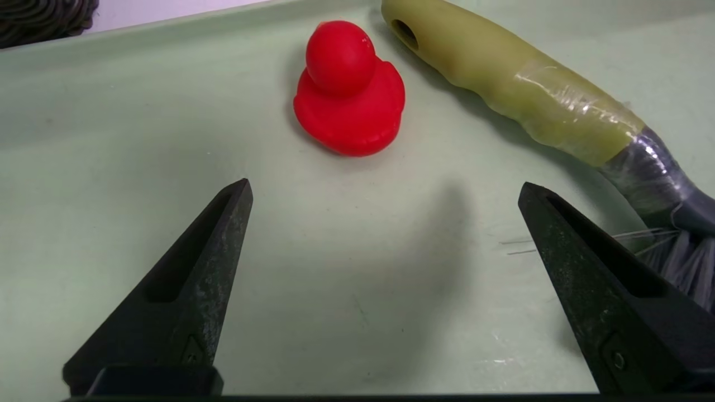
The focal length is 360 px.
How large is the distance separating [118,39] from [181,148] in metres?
0.061

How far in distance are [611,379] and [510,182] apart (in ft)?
0.318

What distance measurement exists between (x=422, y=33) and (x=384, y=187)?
0.068 meters

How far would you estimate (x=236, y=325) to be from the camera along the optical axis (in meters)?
0.148

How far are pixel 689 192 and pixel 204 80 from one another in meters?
0.204

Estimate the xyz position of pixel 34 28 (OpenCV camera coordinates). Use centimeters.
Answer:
(-14.1, -7.7, 15.7)

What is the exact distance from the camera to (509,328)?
0.486ft

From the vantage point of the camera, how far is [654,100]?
0.559ft

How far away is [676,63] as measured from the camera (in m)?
0.175

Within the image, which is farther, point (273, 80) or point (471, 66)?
point (273, 80)

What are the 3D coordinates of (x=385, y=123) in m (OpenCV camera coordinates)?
(0.011, -0.032, 0.143)

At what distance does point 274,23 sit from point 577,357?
7.94 inches

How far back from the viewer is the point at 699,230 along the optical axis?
12.7 centimetres

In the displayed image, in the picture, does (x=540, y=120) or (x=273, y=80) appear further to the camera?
(x=273, y=80)

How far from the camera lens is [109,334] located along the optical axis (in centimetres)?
6.7

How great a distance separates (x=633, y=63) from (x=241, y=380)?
0.759 ft

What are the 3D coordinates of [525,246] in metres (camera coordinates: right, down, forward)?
(0.073, 0.019, 0.155)

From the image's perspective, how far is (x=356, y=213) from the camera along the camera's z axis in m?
0.158

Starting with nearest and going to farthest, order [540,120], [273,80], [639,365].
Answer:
1. [639,365]
2. [540,120]
3. [273,80]

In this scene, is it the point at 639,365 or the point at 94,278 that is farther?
the point at 94,278

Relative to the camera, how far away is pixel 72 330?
14.7 centimetres

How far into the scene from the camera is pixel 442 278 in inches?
5.99

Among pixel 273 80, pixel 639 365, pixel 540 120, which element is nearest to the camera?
pixel 639 365
